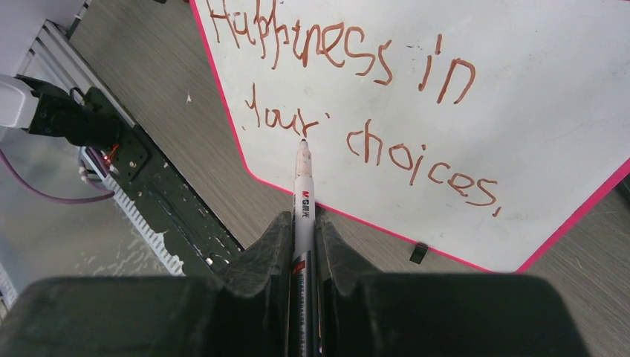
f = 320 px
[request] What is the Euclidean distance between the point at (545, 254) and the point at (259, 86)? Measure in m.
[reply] Around 0.358 m
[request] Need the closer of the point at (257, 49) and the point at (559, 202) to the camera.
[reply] The point at (559, 202)
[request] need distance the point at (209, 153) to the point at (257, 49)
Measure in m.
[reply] Around 0.266 m
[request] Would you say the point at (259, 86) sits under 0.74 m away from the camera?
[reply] Yes
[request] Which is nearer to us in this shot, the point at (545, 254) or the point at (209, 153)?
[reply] The point at (545, 254)
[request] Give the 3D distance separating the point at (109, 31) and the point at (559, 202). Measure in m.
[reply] Around 0.734 m
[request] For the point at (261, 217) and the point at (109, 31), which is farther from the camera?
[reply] The point at (109, 31)
